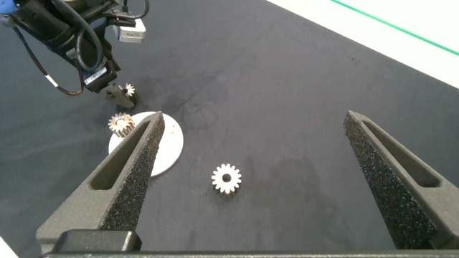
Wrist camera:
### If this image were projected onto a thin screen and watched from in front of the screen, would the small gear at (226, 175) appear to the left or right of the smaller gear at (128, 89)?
right

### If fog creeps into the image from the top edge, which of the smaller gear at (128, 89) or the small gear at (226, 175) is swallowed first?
the smaller gear

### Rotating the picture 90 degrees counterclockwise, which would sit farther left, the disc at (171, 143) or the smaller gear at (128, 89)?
the smaller gear

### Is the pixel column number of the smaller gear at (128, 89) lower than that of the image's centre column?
yes

